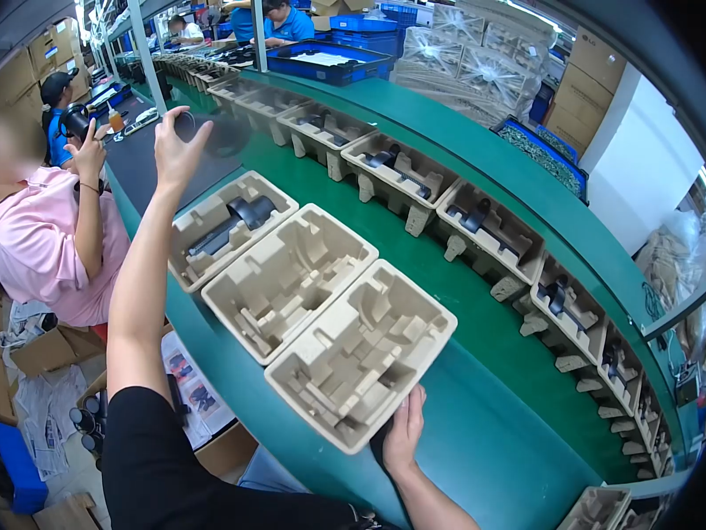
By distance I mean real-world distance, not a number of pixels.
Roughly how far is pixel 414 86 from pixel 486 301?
5.770 ft

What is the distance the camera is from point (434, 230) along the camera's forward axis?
0.571 metres

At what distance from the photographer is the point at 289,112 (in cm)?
60.7

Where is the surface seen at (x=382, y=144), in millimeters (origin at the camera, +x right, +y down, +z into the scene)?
(73, -280, 585)

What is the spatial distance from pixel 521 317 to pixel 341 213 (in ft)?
1.491

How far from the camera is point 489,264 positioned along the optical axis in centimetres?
49.1

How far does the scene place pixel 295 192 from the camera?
64.2 cm

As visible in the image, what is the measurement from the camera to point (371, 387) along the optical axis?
31.9cm

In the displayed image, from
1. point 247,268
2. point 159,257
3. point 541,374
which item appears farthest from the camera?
point 541,374

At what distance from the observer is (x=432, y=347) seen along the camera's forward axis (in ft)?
1.062

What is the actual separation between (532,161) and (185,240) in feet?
3.567

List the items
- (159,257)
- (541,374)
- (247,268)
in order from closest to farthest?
(159,257), (247,268), (541,374)

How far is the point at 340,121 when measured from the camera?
61.6 cm

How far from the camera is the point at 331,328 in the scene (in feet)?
1.061

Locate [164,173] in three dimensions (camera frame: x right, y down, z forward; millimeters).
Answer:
(-237, -120, 270)

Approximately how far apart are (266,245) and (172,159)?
18.5 cm

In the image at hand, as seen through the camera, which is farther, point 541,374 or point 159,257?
point 541,374

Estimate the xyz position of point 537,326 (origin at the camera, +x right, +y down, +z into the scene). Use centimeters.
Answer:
(34.7, 11.1, 41.0)

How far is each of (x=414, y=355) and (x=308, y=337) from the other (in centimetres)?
13.4

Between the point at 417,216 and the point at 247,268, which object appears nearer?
the point at 247,268

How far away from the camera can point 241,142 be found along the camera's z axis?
2.306 feet

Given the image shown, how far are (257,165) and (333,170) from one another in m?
0.250
